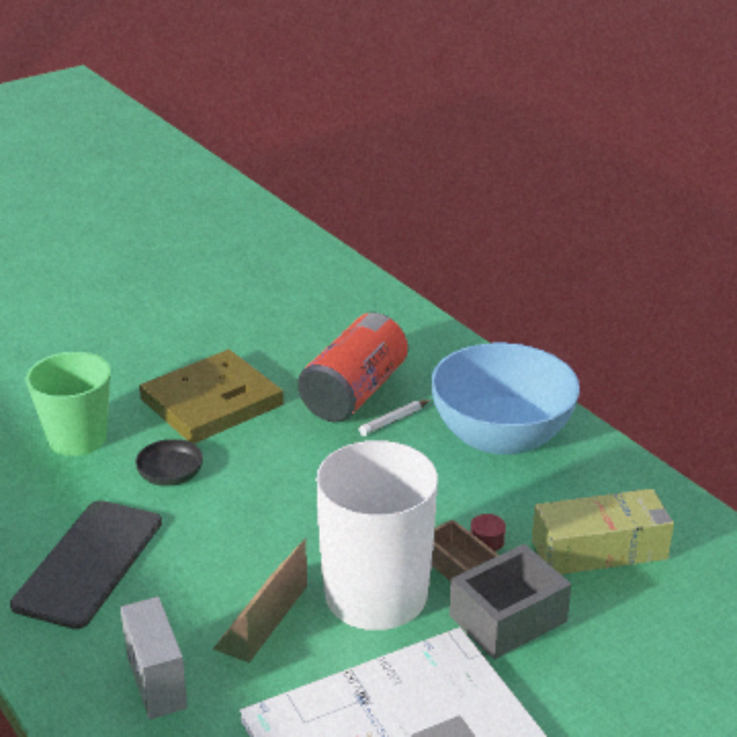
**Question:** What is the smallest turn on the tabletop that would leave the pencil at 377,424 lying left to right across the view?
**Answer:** 38 degrees

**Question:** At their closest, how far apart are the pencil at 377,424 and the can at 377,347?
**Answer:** 0.014m

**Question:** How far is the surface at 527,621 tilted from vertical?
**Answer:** 1 degree

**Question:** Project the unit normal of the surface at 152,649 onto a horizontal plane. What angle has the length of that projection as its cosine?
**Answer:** 90 degrees

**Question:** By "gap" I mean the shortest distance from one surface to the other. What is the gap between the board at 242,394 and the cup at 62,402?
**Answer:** 0.052m

